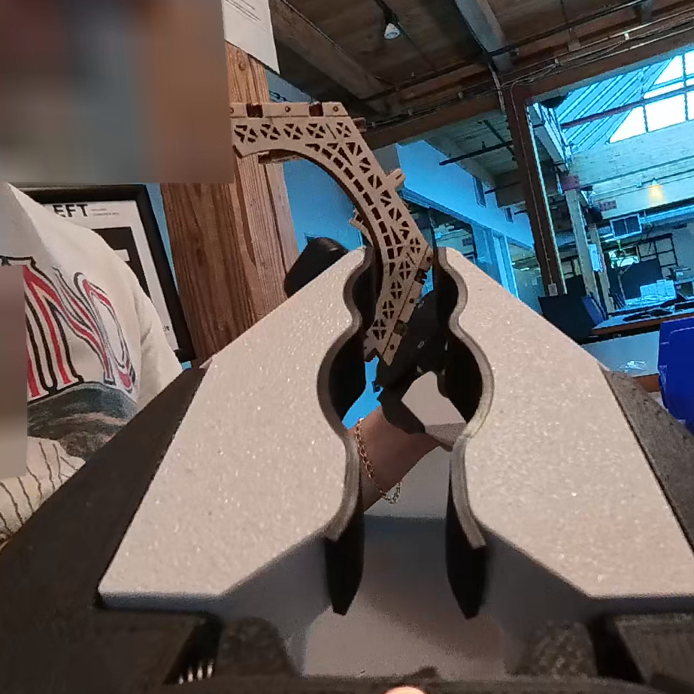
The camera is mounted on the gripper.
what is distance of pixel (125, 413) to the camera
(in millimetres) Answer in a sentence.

In this image, the depth of pixel (125, 413) is roughly 410 millimetres.

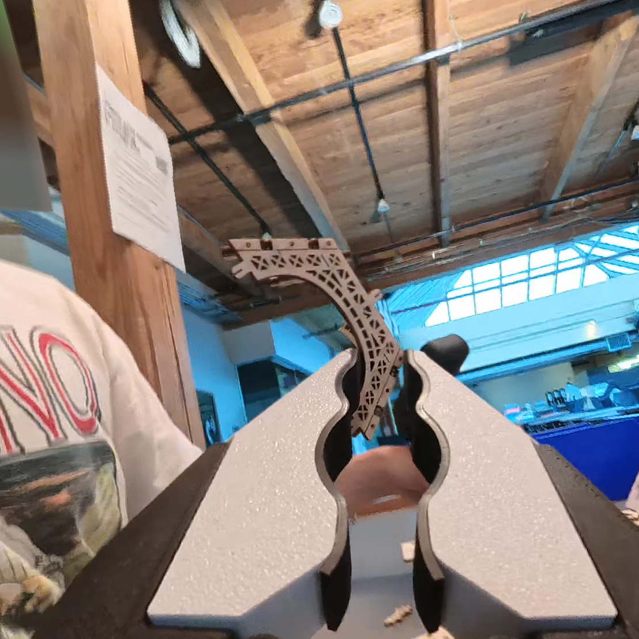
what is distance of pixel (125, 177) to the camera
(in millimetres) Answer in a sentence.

In this image, the depth of pixel (125, 177) is roughly 1292 millimetres.

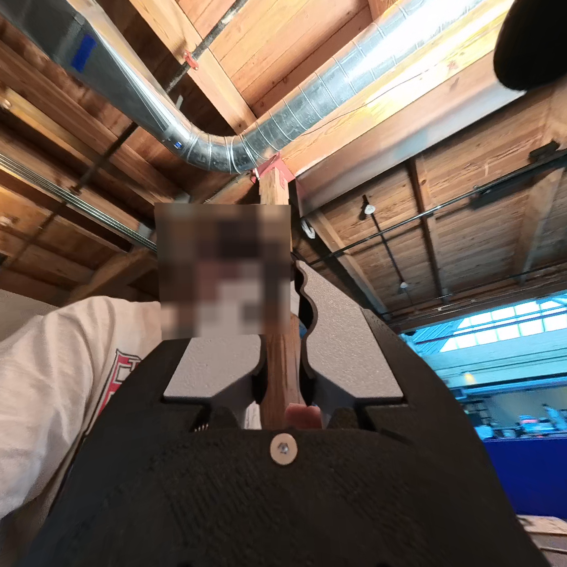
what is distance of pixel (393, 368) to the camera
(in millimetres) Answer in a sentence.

In this image, the depth of pixel (393, 368) is roughly 71 millimetres.

